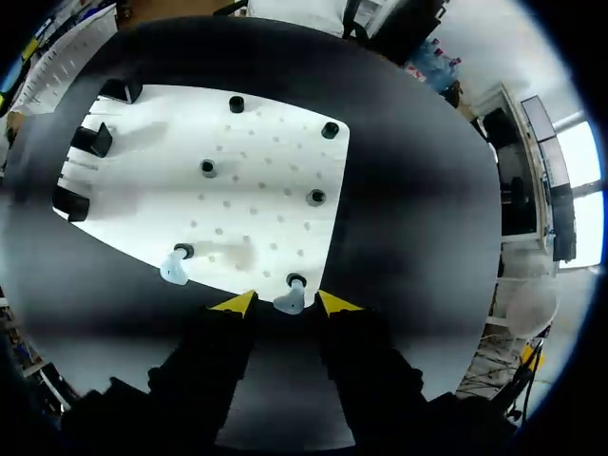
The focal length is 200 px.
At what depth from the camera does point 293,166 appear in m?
0.15

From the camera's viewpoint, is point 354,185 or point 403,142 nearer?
point 354,185

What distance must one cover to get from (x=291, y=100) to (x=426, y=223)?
18.5cm

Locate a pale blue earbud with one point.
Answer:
(290, 302)

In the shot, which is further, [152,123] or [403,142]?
[403,142]

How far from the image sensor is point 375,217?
16.7cm

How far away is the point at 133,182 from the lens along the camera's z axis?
12.4cm

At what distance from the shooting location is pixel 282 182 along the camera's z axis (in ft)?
0.48

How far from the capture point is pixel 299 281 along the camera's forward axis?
0.13m

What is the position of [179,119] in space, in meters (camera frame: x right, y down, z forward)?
(-0.098, -0.088, 0.136)

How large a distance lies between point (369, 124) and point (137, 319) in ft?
0.93

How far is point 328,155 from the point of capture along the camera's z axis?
15.8cm

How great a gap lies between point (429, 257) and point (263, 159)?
7.55 inches

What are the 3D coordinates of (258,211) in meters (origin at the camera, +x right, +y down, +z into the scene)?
(-0.024, -0.007, 0.142)

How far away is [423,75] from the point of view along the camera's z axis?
1.09 metres

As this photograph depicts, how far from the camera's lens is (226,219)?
0.14m

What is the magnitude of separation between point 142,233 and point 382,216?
201mm
